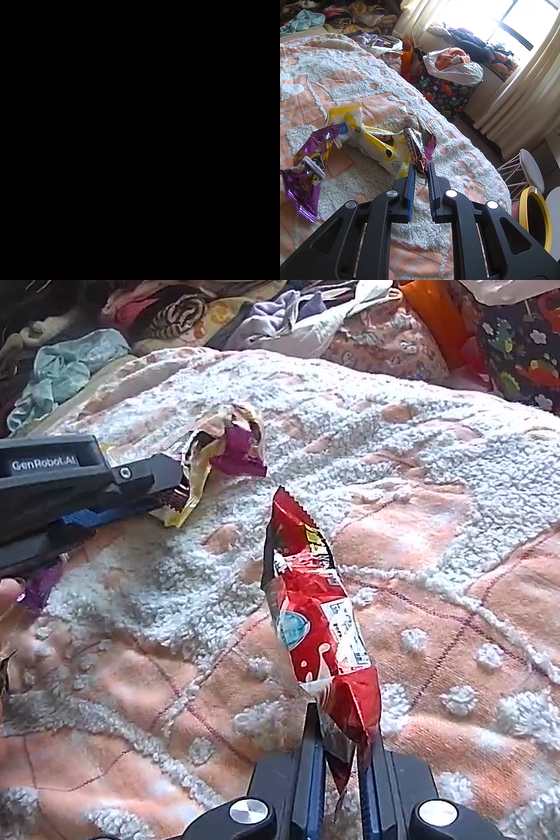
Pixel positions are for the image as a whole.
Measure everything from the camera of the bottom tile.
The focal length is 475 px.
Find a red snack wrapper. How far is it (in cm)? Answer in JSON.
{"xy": [316, 605], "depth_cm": 13.5}
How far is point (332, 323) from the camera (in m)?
1.086
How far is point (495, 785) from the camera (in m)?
0.123
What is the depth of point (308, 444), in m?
0.273
